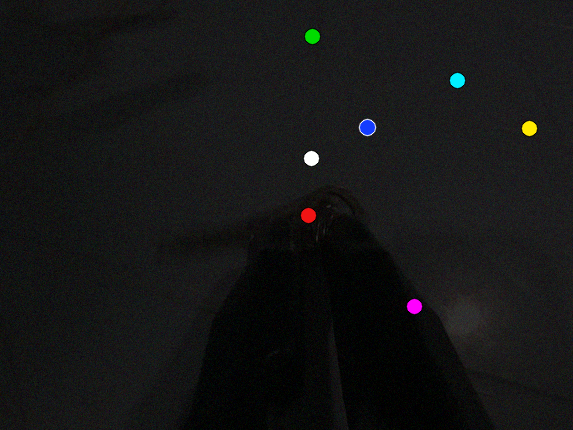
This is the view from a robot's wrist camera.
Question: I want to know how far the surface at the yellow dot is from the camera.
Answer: 158 mm

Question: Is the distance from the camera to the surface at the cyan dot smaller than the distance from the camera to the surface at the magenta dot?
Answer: no

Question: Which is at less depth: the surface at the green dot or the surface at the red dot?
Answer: the surface at the red dot

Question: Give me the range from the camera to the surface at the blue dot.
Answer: 152 mm

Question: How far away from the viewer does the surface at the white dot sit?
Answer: 140 mm

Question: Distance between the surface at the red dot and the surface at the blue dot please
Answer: 52 mm

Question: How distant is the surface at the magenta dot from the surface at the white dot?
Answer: 85 mm

